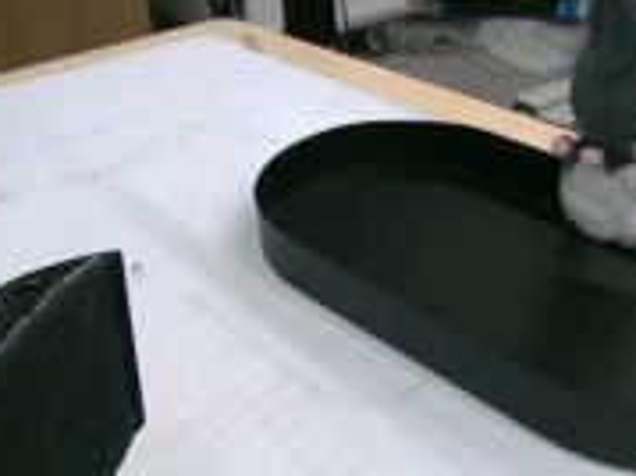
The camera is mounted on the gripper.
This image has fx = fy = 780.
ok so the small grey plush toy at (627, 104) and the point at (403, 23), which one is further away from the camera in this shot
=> The point at (403, 23) is deeper.
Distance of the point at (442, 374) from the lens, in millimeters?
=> It's about 318 mm away.
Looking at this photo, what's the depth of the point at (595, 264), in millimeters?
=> That's 379 mm.
